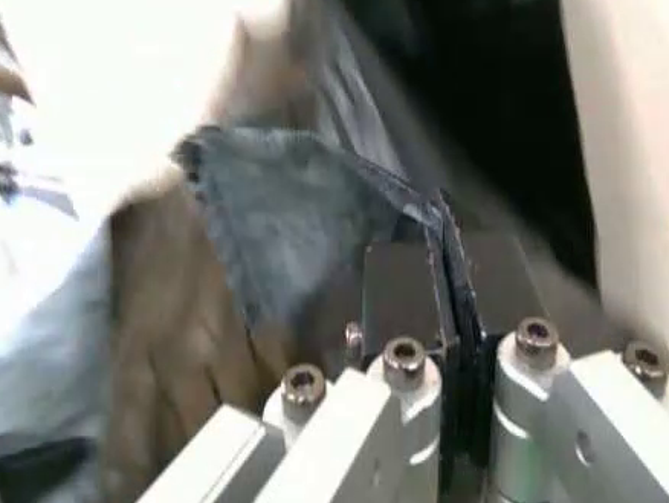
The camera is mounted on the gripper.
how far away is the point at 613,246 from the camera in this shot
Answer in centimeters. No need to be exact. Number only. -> 35
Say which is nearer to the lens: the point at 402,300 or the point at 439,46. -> point at 402,300
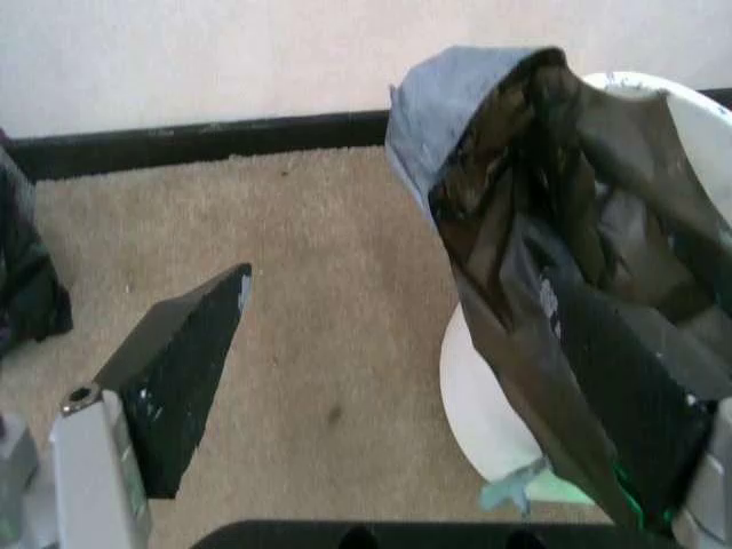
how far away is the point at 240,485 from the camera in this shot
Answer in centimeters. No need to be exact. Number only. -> 41
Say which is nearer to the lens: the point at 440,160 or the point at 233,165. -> point at 440,160
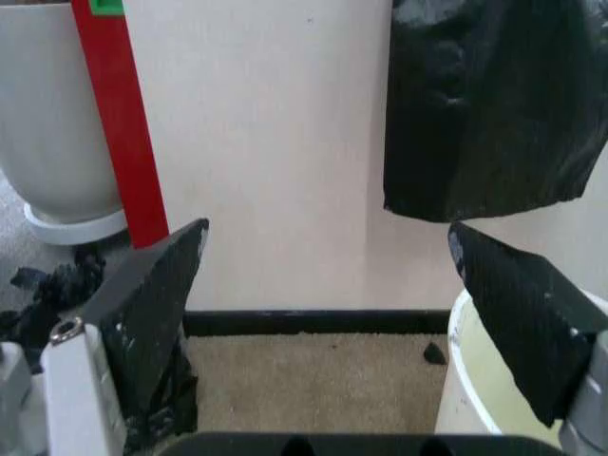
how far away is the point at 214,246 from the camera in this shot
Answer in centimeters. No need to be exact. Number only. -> 63
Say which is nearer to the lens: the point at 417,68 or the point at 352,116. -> point at 417,68
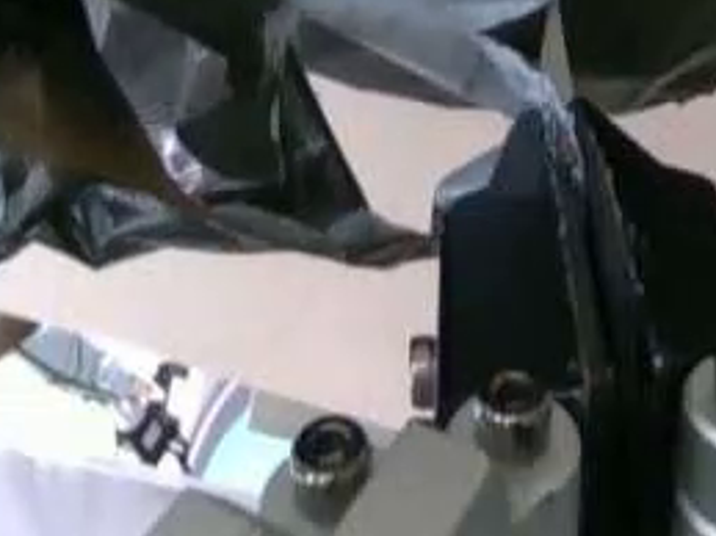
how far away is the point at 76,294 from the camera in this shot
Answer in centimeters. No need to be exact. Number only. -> 68
